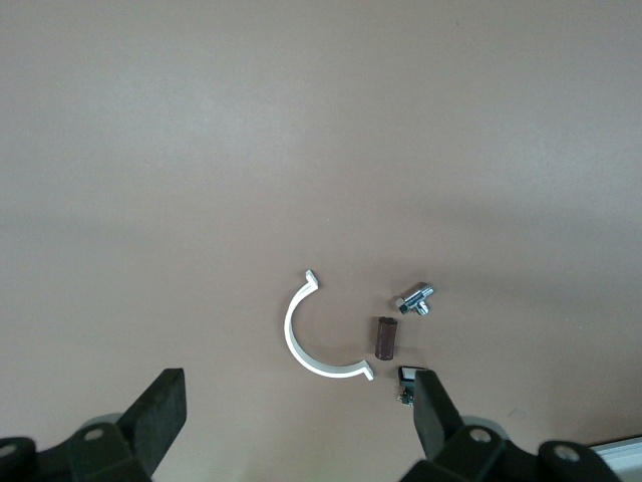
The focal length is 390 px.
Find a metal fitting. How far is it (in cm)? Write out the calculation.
Pixel: (415, 301)
Edge pixels: (402, 313), (431, 294)
Size in the image = sqrt((431 - 402)^2 + (313 - 294)^2) = 35 px
True size ≈ 5.6 cm
Depth = focal length * true size / size in the image = 390 * 5.6 / 35 = 62.4 cm
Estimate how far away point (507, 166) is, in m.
0.556
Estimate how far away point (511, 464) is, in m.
0.101
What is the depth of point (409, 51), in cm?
53.0
